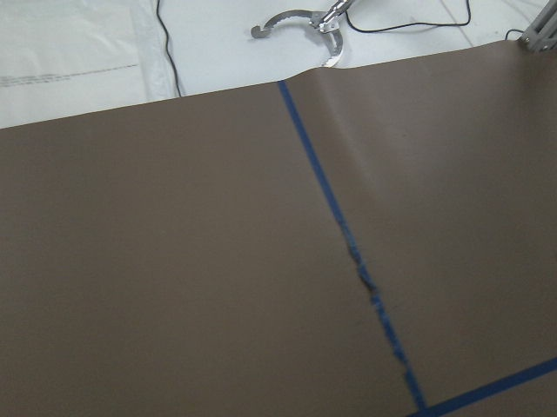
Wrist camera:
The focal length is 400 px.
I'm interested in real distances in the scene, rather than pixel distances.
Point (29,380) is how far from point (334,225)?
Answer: 315 mm
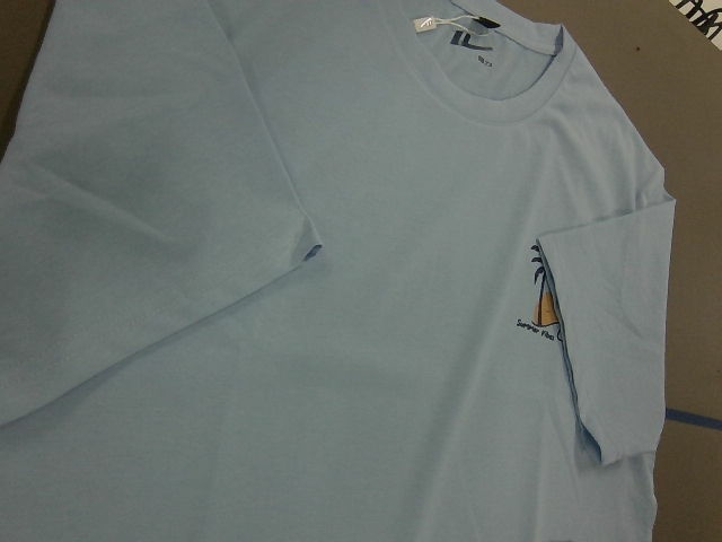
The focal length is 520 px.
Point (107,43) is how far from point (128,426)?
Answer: 176 mm
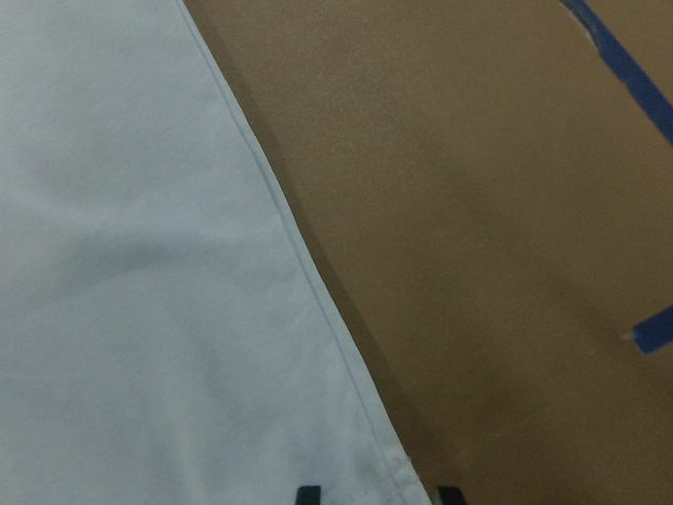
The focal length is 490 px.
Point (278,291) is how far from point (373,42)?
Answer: 118 mm
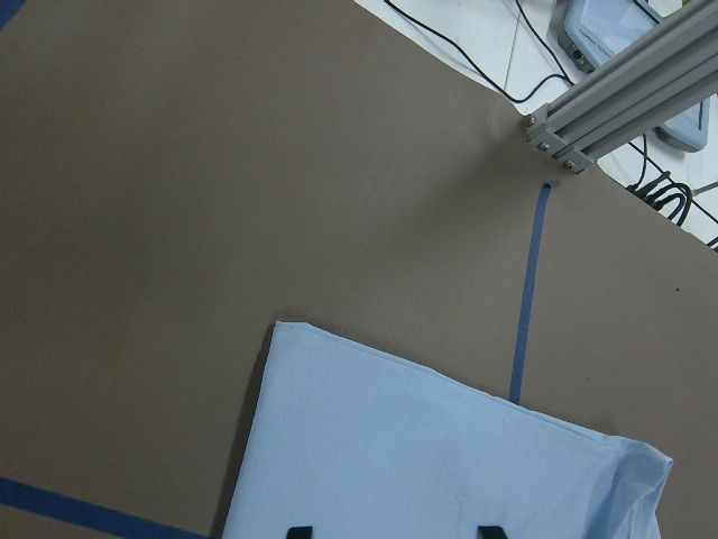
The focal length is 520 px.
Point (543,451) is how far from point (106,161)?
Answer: 349 mm
